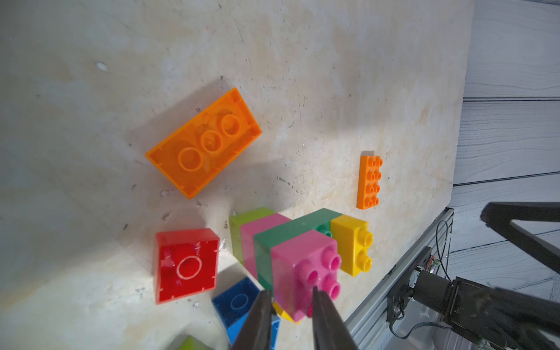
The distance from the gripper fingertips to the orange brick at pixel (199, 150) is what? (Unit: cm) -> about 8.9cm
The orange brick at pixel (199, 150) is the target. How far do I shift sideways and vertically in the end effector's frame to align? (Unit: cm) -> left: 5.1cm, then up: 5.4cm
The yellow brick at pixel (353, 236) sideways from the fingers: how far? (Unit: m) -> right: 0.039m
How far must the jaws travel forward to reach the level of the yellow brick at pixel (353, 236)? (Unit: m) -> about 0.028m
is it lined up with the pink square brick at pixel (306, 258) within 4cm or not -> yes
